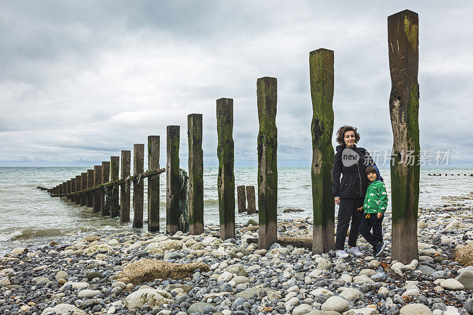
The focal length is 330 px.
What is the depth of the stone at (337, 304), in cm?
328.7
